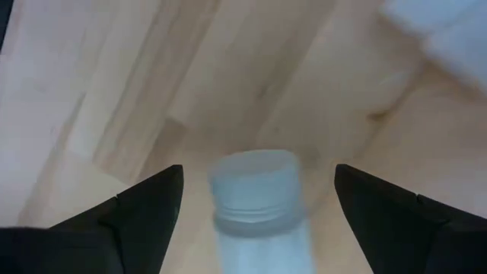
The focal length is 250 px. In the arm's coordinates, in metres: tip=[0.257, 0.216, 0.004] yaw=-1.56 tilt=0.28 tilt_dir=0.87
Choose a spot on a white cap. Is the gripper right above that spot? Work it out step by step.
White cap: at (254, 176)
Where the gripper would land: (264, 179)
Error right in the picture: about -0.002 m
Error up in the picture: about 0.005 m
Picture right, in the arm's axes = (cos(yaw), sin(yaw)) = (cos(-1.56), sin(-1.56)) = (0.011, -1.000)
Picture up, in the arm's axes = (-sin(yaw), cos(yaw)) = (1.000, 0.011)
Move = error right * picture right + error up * picture up = -0.002 * (0.011, -1.000) + 0.005 * (1.000, 0.011) = (0.005, 0.002) m
Goal = tip + move = (0.257, 0.216) + (0.005, 0.002) = (0.262, 0.218) m
Length of the move = sqrt(0.005^2 + 0.002^2) = 0.005 m
Lined up (within 0.02 m)? 0.005 < 0.02, so yes
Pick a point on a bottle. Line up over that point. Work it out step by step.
Bottle: at (261, 220)
Where the gripper would land: (264, 179)
Error right in the picture: about 0.001 m
Error up in the picture: about -0.012 m
Picture right, in the arm's axes = (cos(yaw), sin(yaw)) = (cos(-1.56), sin(-1.56)) = (0.011, -1.000)
Picture up, in the arm's axes = (-sin(yaw), cos(yaw)) = (1.000, 0.011)
Move = error right * picture right + error up * picture up = 0.001 * (0.011, -1.000) + (-0.012) * (1.000, 0.011) = (-0.012, -0.001) m
Goal = tip + move = (0.257, 0.216) + (-0.012, -0.001) = (0.245, 0.215) m
Length of the move = sqrt((-0.012)^2 + (-0.001)^2) = 0.012 m
Lined up before the move (within 0.02 m)? 0.012 < 0.02, so yes
